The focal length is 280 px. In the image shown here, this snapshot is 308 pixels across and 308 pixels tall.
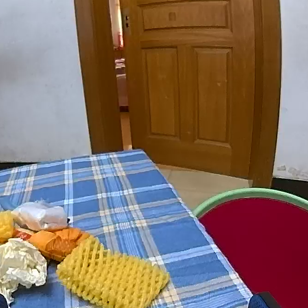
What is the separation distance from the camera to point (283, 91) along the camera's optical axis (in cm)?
123.6

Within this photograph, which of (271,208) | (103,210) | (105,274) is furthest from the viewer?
(271,208)

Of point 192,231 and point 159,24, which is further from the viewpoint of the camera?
point 159,24

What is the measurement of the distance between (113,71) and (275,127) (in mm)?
930

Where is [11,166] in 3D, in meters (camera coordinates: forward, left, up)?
(1.767, 0.955, -0.054)

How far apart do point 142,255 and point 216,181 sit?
4.654ft

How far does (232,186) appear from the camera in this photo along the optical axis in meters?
1.579

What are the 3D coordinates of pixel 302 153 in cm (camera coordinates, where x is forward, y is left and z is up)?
(131.5, -74.9, 3.3)

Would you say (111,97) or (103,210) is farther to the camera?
(111,97)

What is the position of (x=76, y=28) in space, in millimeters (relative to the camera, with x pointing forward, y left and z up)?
(1351, 377, 669)

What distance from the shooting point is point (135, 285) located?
21.3cm

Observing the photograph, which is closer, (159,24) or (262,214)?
(262,214)

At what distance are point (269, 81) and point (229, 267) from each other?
3.863 ft

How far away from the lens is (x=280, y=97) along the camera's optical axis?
4.094 ft

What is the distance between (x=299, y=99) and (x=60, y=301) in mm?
1336

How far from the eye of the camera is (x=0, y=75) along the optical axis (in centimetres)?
153.9

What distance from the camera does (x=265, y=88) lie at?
49.28 inches

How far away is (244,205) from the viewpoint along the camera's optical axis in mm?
414

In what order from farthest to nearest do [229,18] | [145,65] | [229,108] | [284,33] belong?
1. [145,65]
2. [229,108]
3. [229,18]
4. [284,33]

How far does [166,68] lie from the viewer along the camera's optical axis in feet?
5.416

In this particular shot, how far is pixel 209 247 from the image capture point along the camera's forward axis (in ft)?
0.921

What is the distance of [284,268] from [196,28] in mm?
1390

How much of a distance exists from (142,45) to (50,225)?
61.85 inches
